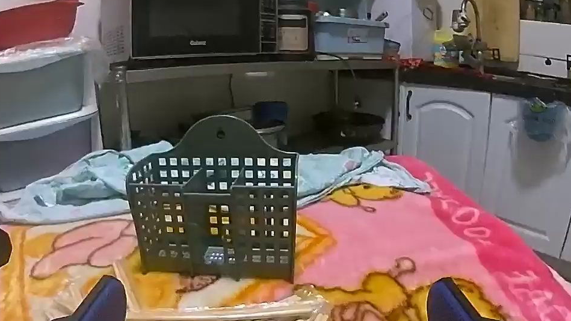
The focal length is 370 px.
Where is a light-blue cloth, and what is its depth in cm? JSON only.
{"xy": [91, 187], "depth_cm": 57.5}
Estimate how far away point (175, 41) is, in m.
0.893
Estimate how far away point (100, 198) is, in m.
0.592
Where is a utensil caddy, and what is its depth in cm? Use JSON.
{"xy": [212, 203], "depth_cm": 36.2}
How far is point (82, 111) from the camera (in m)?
0.819
